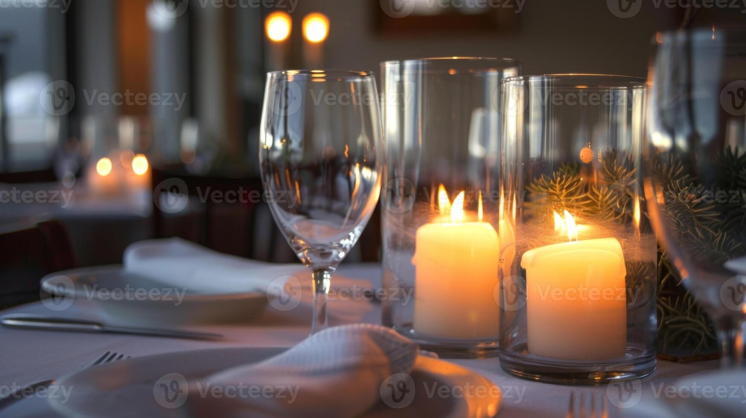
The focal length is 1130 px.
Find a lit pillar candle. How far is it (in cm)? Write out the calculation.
Location: (576, 298)
Edges: (565, 211), (579, 359)
Span in pixels = √((579 − 565)² + (359 − 211)²) = 149 px
True span ≈ 10.5 cm
Depth = focal length × true span / span in pixels = 1130 × 10.5 / 149 = 79.6 cm
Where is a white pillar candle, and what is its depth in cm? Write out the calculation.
Location: (457, 278)
Edges: (457, 198), (457, 338)
Span in pixels = 338 − 198 = 140 px
True span ≈ 10.9 cm
Depth = focal length × true span / span in pixels = 1130 × 10.9 / 140 = 88.0 cm
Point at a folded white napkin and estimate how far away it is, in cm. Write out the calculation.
Location: (201, 266)
Edges: (124, 256), (309, 275)
Span in pixels = √((309 − 124)² + (275 − 256)²) = 186 px
True span ≈ 17.9 cm
Depth = focal length × true span / span in pixels = 1130 × 17.9 / 186 = 108.7 cm
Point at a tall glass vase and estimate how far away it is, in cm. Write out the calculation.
Location: (576, 231)
Edges: (570, 74), (581, 384)
Span in pixels = √((581 − 570)² + (384 − 74)²) = 310 px
True span ≈ 21.9 cm
Depth = focal length × true span / span in pixels = 1130 × 21.9 / 310 = 79.8 cm
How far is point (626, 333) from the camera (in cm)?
79.9
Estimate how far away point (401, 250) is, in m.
0.900
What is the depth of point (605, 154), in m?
0.794
